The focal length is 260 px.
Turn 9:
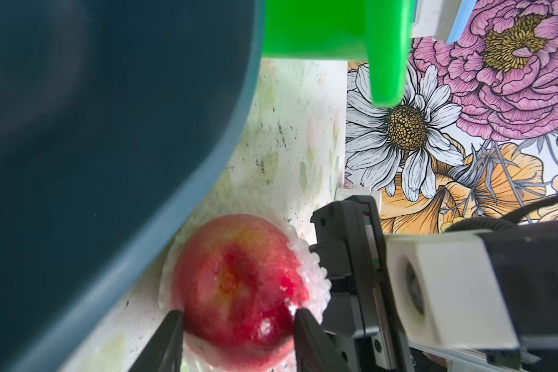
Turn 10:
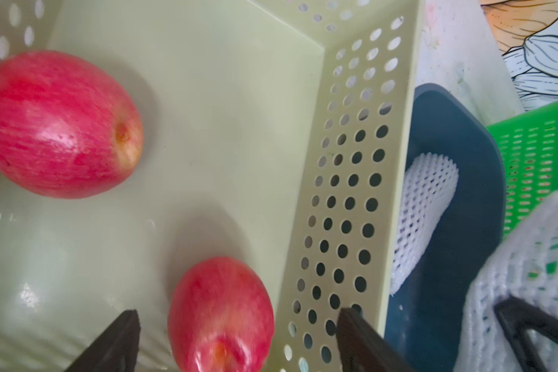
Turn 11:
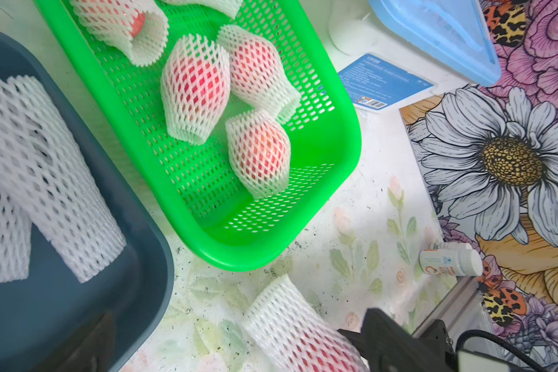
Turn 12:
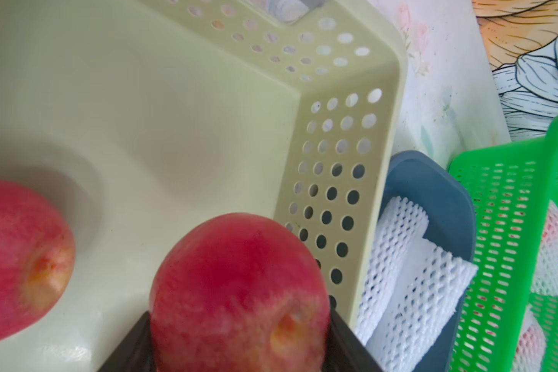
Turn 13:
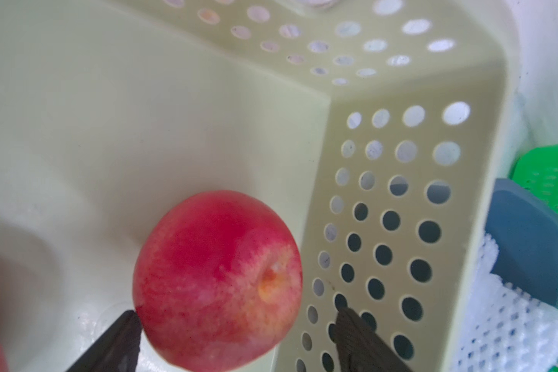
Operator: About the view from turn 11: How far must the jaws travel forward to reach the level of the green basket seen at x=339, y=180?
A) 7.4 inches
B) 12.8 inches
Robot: A
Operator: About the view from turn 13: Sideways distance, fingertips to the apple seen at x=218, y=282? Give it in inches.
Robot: left by 0.3 inches
